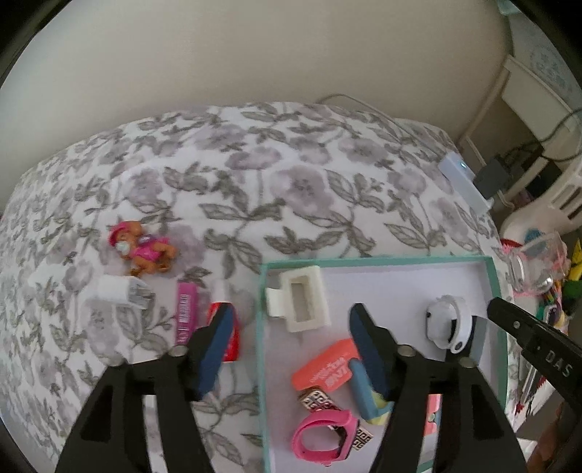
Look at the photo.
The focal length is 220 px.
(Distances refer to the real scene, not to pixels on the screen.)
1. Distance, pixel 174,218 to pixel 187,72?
The segment joining pixel 174,218 and pixel 187,72 has a length of 298 millimeters.
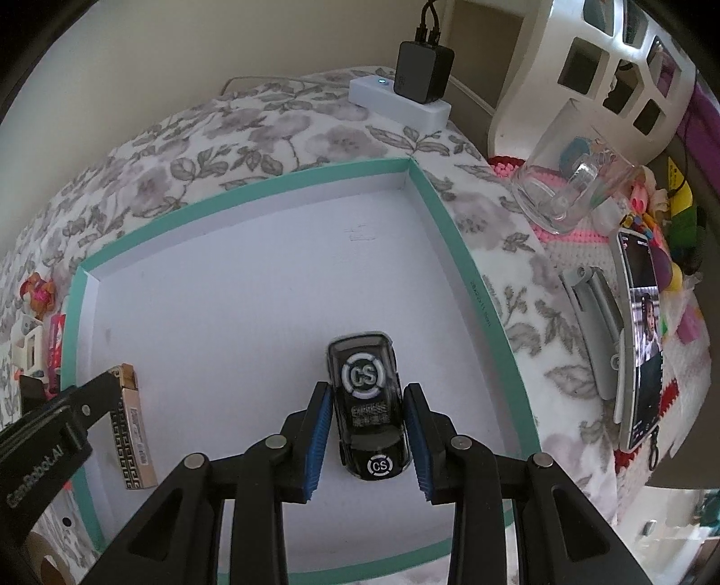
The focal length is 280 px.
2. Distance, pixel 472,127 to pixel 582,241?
The segment joining pixel 472,127 and pixel 582,241 has a length of 227 millimeters.
